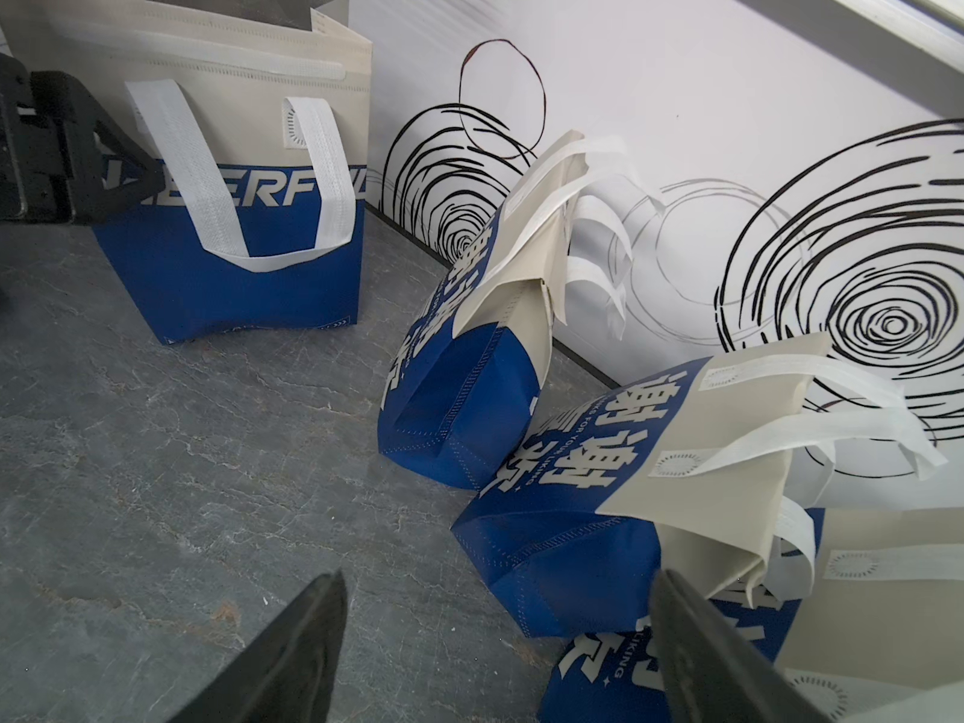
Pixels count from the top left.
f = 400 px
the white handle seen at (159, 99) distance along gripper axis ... 21.4cm
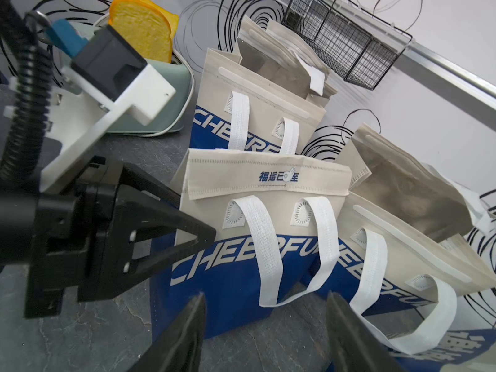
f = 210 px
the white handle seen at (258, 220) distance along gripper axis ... 9.0cm
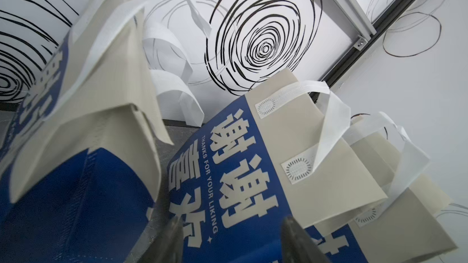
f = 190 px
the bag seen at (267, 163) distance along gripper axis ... 11.5cm
